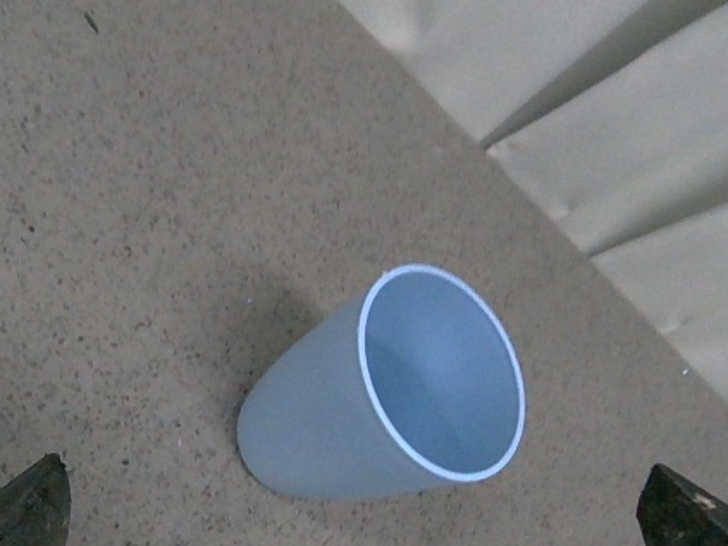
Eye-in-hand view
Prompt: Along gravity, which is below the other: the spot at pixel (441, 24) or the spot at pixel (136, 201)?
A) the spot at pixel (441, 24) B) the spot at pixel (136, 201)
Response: B

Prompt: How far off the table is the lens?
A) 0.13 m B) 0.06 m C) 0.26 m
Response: C

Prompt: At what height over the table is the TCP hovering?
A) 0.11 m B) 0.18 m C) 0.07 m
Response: B

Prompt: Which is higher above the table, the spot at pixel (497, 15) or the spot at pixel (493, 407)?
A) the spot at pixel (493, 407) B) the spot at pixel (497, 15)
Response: A

